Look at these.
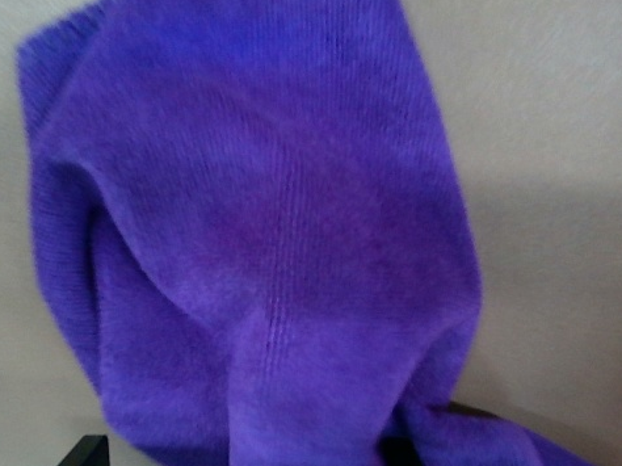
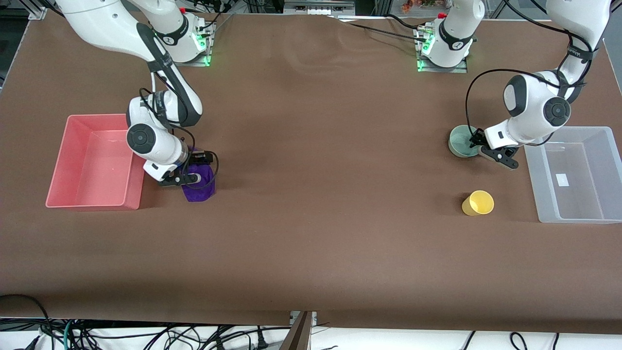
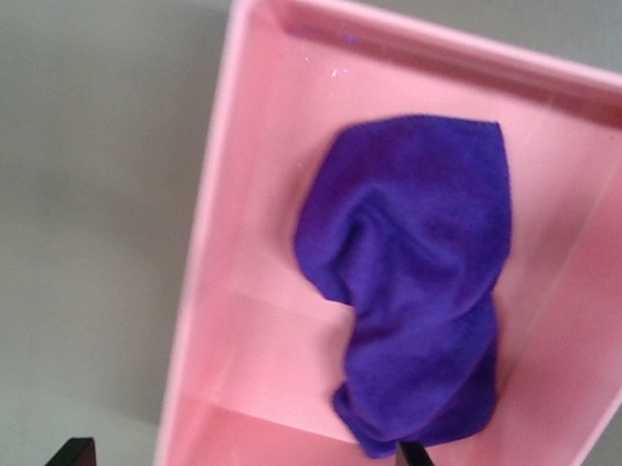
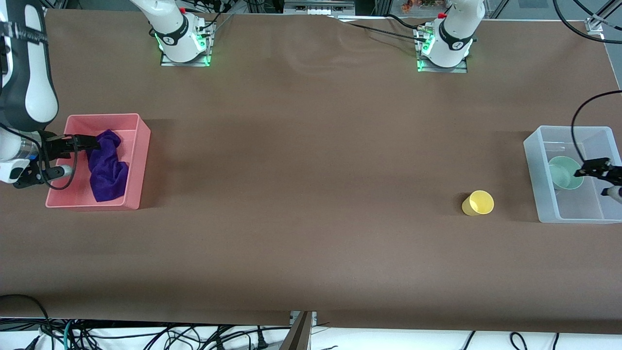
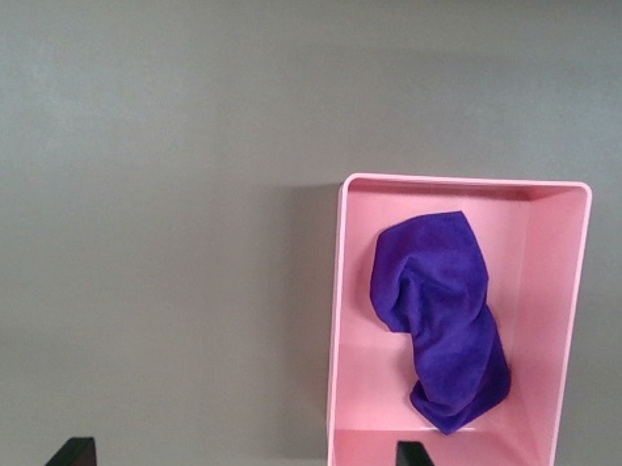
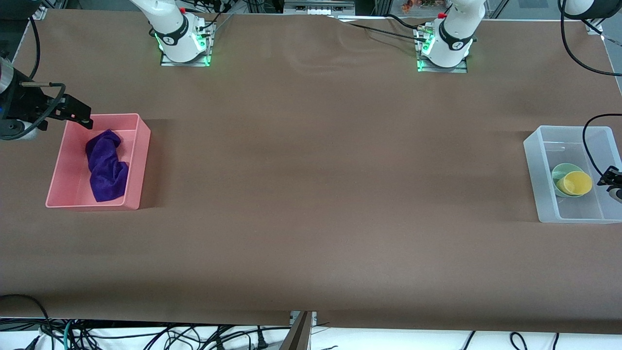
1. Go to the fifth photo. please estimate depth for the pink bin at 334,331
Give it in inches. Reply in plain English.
Looking through the camera, the pink bin at 334,331 is about 20.1 inches away.
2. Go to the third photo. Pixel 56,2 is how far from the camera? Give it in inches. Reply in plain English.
Pixel 56,2 has a depth from the camera of 12.5 inches.
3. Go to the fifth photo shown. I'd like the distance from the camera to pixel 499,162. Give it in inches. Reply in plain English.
In camera coordinates, pixel 499,162 has a depth of 23.4 inches.
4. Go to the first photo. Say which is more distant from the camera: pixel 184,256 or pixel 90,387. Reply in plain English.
In terms of distance to the camera, between pixel 184,256 and pixel 90,387 the larger belongs to pixel 90,387.
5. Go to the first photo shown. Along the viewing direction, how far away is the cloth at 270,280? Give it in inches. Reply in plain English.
The cloth at 270,280 has a depth from the camera of 4.3 inches.
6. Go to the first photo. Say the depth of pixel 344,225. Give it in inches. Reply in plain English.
From the lens, pixel 344,225 is about 4.5 inches away.
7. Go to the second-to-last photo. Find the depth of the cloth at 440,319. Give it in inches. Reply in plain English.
Along the camera's viewing axis, the cloth at 440,319 is 22.9 inches out.
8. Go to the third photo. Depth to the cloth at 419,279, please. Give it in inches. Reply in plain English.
Measured from the camera, the cloth at 419,279 is 13.2 inches away.
